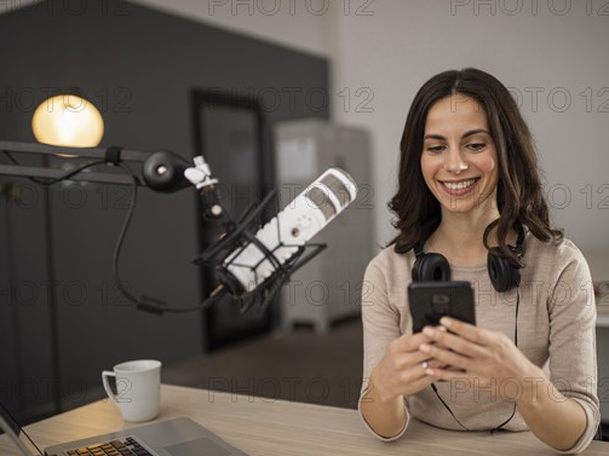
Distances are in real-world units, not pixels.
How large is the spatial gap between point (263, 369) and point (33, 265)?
166cm

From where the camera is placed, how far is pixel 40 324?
3.69m

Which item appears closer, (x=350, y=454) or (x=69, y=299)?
(x=350, y=454)

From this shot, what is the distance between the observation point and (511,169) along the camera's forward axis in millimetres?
1307

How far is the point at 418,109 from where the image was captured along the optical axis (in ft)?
4.33

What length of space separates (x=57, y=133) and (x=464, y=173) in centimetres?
92

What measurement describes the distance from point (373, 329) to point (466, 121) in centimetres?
45

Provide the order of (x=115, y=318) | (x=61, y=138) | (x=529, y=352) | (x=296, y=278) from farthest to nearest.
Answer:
(x=296, y=278), (x=115, y=318), (x=61, y=138), (x=529, y=352)

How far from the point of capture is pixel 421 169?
137 centimetres

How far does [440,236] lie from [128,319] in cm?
322

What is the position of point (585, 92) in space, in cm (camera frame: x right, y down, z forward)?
(71, -34, 165)

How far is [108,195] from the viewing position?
13.2 ft

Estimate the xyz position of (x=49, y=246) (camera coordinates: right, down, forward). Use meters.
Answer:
(-1.28, 0.09, 3.37)

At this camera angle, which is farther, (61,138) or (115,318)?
(115,318)

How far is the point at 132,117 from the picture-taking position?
4.27m

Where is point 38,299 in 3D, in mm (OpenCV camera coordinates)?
(-1446, 388, 3656)

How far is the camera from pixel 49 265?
11.5ft

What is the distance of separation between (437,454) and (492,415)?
22cm

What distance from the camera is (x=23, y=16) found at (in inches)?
142

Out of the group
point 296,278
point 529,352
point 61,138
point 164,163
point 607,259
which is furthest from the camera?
point 296,278

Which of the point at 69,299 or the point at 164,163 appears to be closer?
the point at 164,163

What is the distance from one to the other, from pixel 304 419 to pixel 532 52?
3.47ft

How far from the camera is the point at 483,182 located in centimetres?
128
